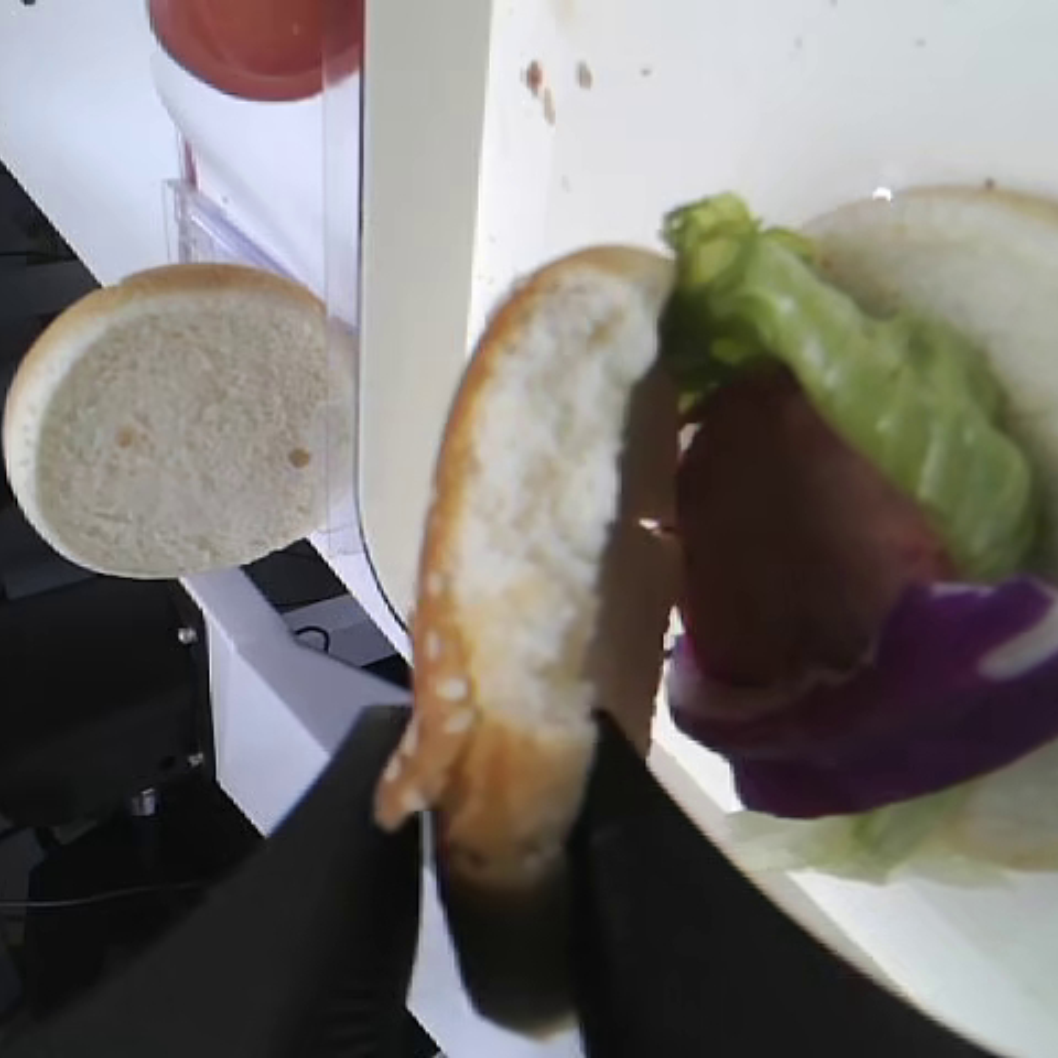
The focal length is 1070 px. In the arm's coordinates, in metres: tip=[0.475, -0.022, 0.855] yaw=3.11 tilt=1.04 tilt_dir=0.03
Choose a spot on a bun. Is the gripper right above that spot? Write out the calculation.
Bun: at (168, 439)
Going straight down, the gripper lands at: (800, 672)
Offset right in the image ≈ -0.182 m
Offset up in the image ≈ -0.023 m, ignoring height (the point only appears above the landing spot because of the viewpoint)
Image right, in the arm's axes = (cos(yaw), sin(yaw)) = (cos(3.11), sin(3.11)) = (-1.000, 0.032)
Image up, in the arm's axes = (-sin(yaw), cos(yaw)) = (-0.032, -1.000)
Move = offset right × image right + offset up × image up = -0.182 × (-1.000, 0.032) + (-0.023) × (-0.032, -1.000) = (0.183, 0.017) m
Goal = tip + move = (0.475, -0.022) + (0.183, 0.017) = (0.658, -0.005) m
Distance to move = √(0.183² + 0.017²) = 0.184 m
Lined up (within 0.02 m)? 0.184 ≥ 0.02, so no
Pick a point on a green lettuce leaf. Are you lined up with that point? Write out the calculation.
Green lettuce leaf: at (898, 384)
Going straight down, the gripper lands at: (800, 672)
Offset right in the image ≈ 0.009 m
Offset up in the image ≈ 0.042 m
Image right, in the arm's axes = (cos(yaw), sin(yaw)) = (cos(3.11), sin(3.11)) = (-1.000, 0.032)
Image up, in the arm's axes = (-sin(yaw), cos(yaw)) = (-0.032, -1.000)
Move = offset right × image right + offset up × image up = 0.009 × (-1.000, 0.032) + 0.042 × (-0.032, -1.000) = (-0.010, -0.042) m
Goal = tip + move = (0.475, -0.022) + (-0.010, -0.042) = (0.465, -0.064) m
Distance to move = √((-0.010)² + (-0.042)²) = 0.043 m
Lined up (within 0.02 m)? 0.043 ≥ 0.02, so no
